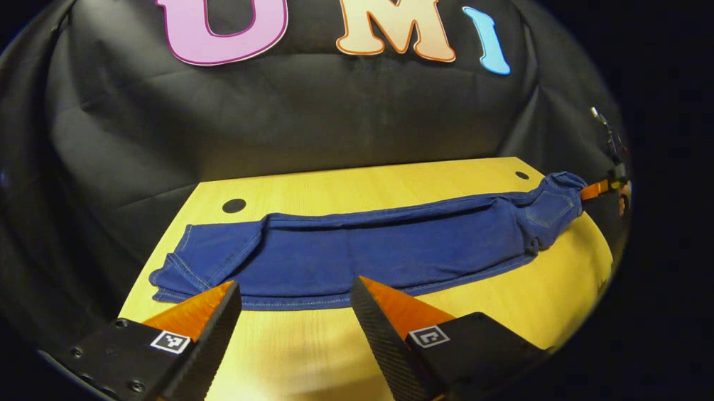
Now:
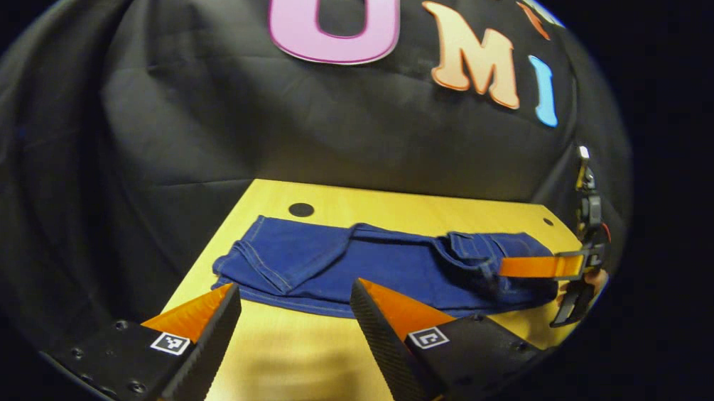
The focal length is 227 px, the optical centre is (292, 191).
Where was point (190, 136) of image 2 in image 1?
[132, 158]
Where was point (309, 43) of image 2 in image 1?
[206, 49]
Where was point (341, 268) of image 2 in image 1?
[259, 262]
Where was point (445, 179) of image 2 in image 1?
[385, 150]
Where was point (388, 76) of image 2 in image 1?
[291, 58]
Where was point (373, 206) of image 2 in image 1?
[307, 190]
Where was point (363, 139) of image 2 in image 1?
[282, 127]
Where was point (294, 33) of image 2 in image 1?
[190, 43]
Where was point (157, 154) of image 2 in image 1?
[111, 179]
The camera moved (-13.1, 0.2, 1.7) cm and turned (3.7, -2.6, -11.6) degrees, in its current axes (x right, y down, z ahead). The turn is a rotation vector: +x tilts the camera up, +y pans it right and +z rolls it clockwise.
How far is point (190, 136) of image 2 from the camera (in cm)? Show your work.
Same point in image 1: (132, 158)
Lens distortion: too large to triangulate
Depth ≈ 50.3 cm
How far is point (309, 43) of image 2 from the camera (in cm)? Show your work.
Same point in image 1: (206, 49)
Lens distortion: too large to triangulate
Depth ≈ 37.5 cm
